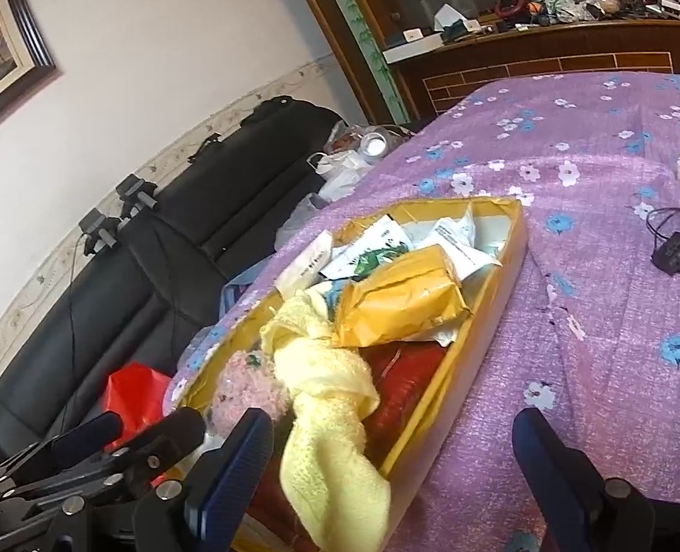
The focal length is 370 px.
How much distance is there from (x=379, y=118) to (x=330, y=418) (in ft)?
5.918

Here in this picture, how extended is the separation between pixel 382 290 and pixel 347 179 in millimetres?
1030

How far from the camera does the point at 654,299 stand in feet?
0.585

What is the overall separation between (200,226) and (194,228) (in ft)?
0.074

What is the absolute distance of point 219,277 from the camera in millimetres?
1159

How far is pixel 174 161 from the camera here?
1.333 metres

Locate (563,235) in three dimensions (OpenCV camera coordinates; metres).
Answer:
(0.184, -0.038, 0.267)

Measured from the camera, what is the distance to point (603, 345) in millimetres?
179

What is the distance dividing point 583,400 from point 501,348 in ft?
0.244

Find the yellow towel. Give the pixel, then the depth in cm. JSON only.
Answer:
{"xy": [329, 419], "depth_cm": 15.1}

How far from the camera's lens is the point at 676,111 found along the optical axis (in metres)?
0.331

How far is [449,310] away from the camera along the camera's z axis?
0.181 m

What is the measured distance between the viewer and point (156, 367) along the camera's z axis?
39.45 inches

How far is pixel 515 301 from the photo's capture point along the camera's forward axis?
0.242 meters

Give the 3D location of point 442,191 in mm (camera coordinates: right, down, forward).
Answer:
(110, -94, 389)

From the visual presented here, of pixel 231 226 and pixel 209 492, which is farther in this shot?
pixel 231 226

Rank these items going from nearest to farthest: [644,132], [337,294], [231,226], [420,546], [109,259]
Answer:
[420,546]
[337,294]
[644,132]
[109,259]
[231,226]

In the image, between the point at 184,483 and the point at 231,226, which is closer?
the point at 184,483
